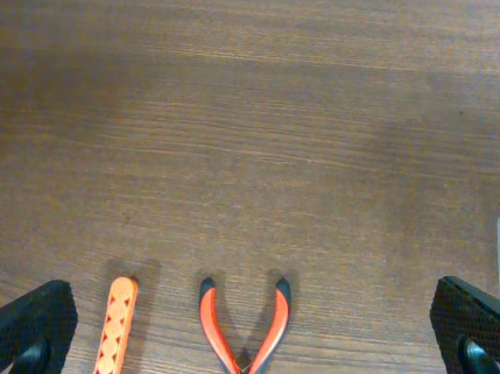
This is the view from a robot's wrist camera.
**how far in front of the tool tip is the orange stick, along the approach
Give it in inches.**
6.2 inches.

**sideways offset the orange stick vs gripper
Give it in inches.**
Left 4.2 inches.

